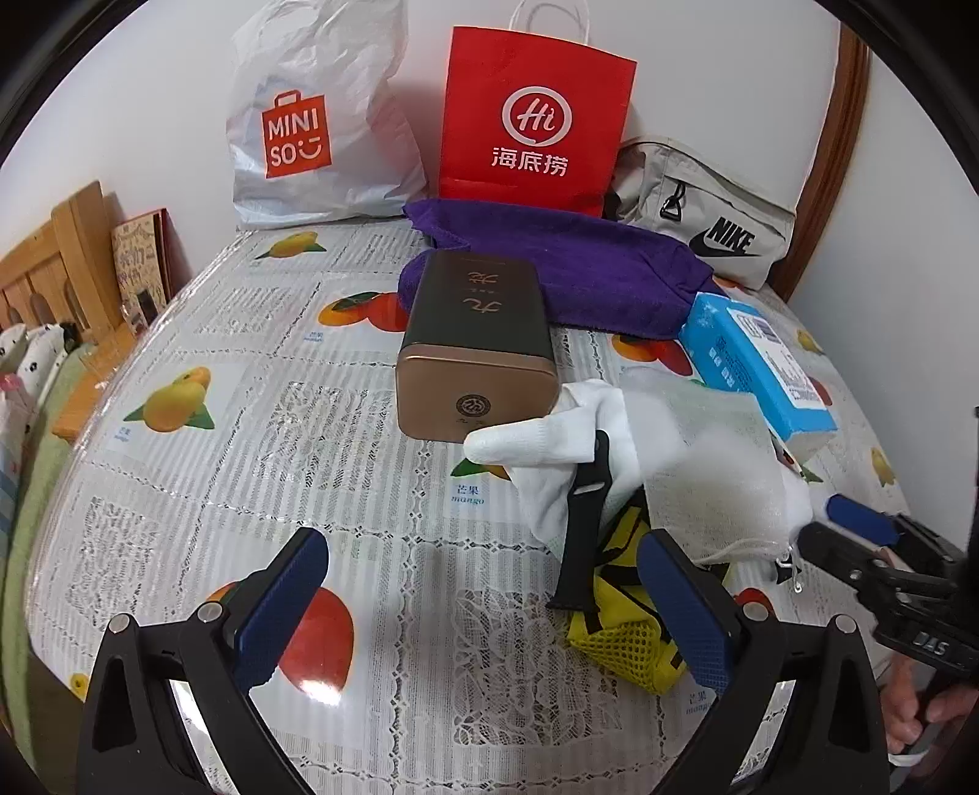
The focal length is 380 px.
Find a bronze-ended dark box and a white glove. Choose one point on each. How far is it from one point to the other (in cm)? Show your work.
Bronze-ended dark box: pixel (477, 349), depth ≈ 17.9 cm
White glove: pixel (550, 441), depth ≈ 16.6 cm
Offset across the image ≈ 5.5 cm
Depth offset = 17.9 − 16.6 = 1.3 cm
Distance = √(offset across the image² + depth offset²) = √(5.5² + 1.3²) = 5.7 cm
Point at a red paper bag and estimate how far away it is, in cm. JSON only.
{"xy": [532, 117], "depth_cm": 34.1}
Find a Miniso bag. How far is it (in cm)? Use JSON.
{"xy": [312, 123], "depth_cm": 26.8}
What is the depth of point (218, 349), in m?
0.24
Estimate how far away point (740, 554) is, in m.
0.13
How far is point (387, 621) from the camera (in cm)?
15.0
